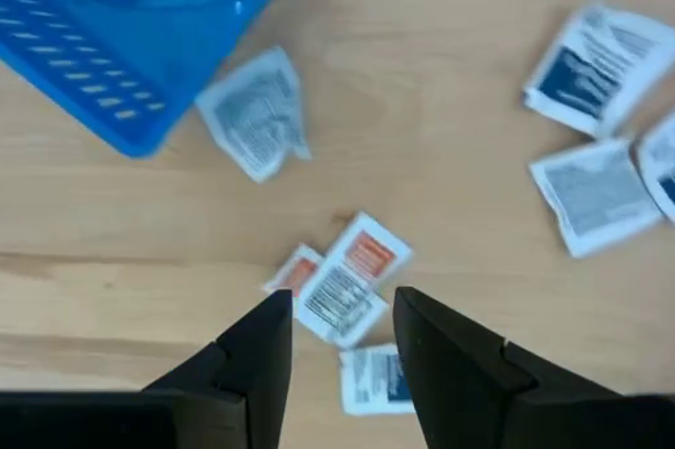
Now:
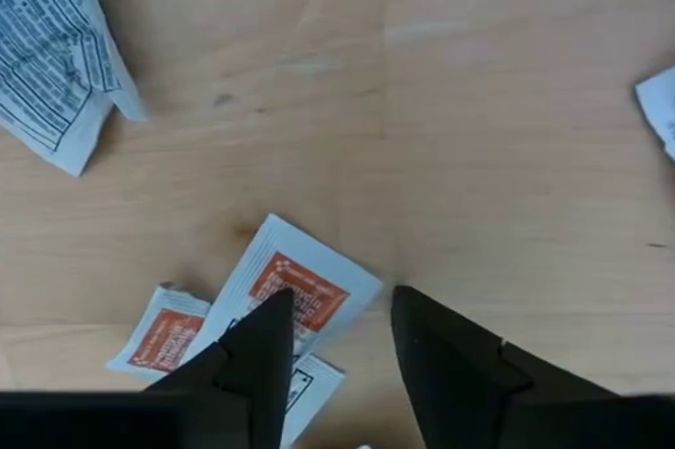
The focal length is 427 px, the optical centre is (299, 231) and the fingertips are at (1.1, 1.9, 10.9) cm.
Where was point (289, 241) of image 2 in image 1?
[369, 226]
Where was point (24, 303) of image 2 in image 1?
[215, 247]
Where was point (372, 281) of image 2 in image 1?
[407, 250]
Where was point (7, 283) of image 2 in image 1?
[208, 235]
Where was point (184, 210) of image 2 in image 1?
[314, 204]
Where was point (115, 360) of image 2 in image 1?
[267, 284]
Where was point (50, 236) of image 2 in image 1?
[240, 212]
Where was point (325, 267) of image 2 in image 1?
[386, 241]
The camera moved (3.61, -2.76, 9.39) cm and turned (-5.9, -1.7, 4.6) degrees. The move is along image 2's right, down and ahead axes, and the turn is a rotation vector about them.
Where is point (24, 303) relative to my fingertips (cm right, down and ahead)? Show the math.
In image 1: (215, 247)
Lens distortion: small
With the camera's turn undone = (215, 247) rotated by (5.9, 1.7, -4.6) degrees = (228, 209)
Disparity in x = 228 − 24 = 204 px
Pixels from centre = 228 − 299 = -71 px
Depth = (focal length × move right − pixels from centre × move ahead) / disparity = (427 × 3.61 − (-71) × 9.39) / 204 = (1541.47 − (-666.69)) / 204 = 2208.16 / 204 = 10.8 cm
Right of the camera = (x − centre x) × depth / focal length = (24 − 299) × 10.8 / 427 = -7.0 cm
Down from the camera = (y − centre y) × depth / focal length = (303 − 231) × 10.8 / 427 = 1.8 cm
From the fingertips = (right, down, depth) − fingertips = (-7.0, 1.8, 10.8) − (1.1, 1.9, 10.9) = (-8.1, -0.1, -0.1) cm
Would closing now pinch that exact spot? no
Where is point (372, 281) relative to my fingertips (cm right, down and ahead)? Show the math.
In image 1: (407, 250)
Lens distortion: small
With the camera's turn undone = (407, 250) rotated by (5.9, 1.7, -4.6) degrees = (420, 197)
Disparity in y = 197 − 281 = -84 px
Pixels from centre = 197 − 231 = -34 px
Depth = (focal length × move down − pixels from centre × move ahead) / disparity = (427 × (-2.76) − (-34) × 9.39) / (-84) = (-1178.52 − (-319.26)) / (-84) = -859.26 / (-84) = 10.2 cm
Right of the camera = (x − centre x) × depth / focal length = (372 − 299) × 10.2 / 427 = 1.7 cm
Down from the camera = (y − centre y) × depth / focal length = (281 − 231) × 10.2 / 427 = 1.2 cm
From the fingertips = (right, down, depth) − fingertips = (1.7, 1.2, 10.2) − (1.1, 1.9, 10.9) = (0.6, -0.7, -0.7) cm
Would closing now pinch that exact spot? yes
